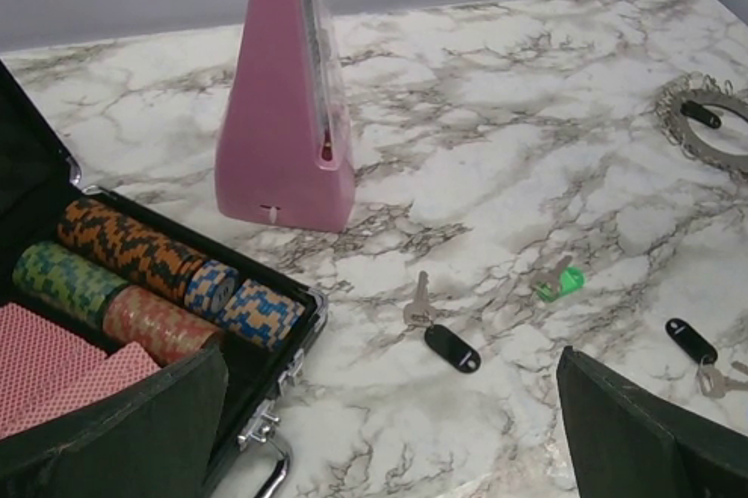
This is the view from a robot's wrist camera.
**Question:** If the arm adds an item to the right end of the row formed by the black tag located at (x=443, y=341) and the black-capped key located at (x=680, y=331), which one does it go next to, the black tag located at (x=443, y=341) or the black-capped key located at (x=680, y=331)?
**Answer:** the black-capped key

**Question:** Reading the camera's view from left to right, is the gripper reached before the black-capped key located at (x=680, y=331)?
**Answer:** yes

